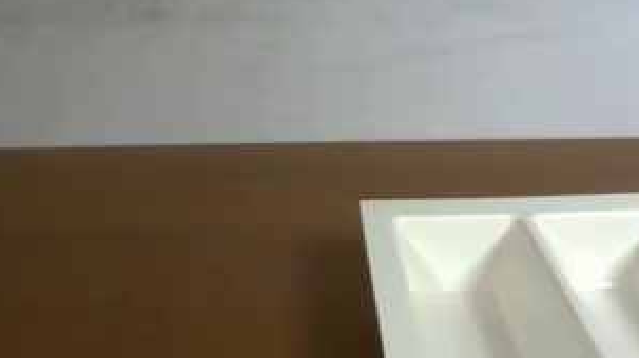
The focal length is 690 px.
- For this photo, is the surface at (437, 337) or the surface at (192, 255) closer to the camera?
A: the surface at (437, 337)
B: the surface at (192, 255)
- A: the surface at (437, 337)
- How far off is the surface at (184, 194) from whoever took this picture?
A: 35.1 centimeters
B: 54.7 centimeters
- B: 54.7 centimeters
- what's the gap in depth from the surface at (593, 350) to the surface at (595, 287)
A: 10.8 centimeters
B: 7.6 centimeters
C: 15.4 centimeters
- A: 10.8 centimeters
- Range to the surface at (317, 279)?
A: 16.2 centimeters
B: 43.8 centimeters
C: 26.6 centimeters
D: 72.1 centimeters
- B: 43.8 centimeters
- I'd like the distance from the camera to the surface at (570, 148).
A: 120.6 centimeters
B: 61.6 centimeters
- B: 61.6 centimeters
